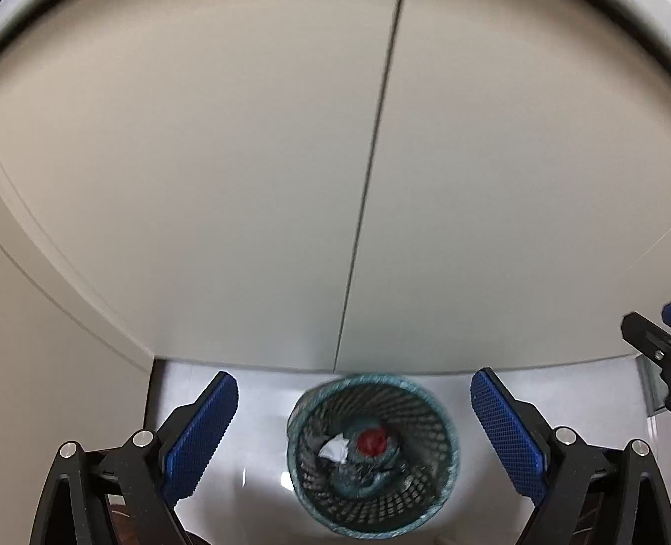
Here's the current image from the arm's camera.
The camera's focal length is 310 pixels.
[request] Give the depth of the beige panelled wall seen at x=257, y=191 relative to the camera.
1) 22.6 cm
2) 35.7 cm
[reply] 1) 22.6 cm
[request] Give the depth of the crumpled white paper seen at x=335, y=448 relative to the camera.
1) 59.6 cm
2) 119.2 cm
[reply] 1) 59.6 cm
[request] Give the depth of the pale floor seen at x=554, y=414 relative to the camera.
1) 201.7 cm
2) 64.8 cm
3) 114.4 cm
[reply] 2) 64.8 cm
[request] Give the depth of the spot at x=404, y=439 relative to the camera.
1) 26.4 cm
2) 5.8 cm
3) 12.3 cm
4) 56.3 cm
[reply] 4) 56.3 cm
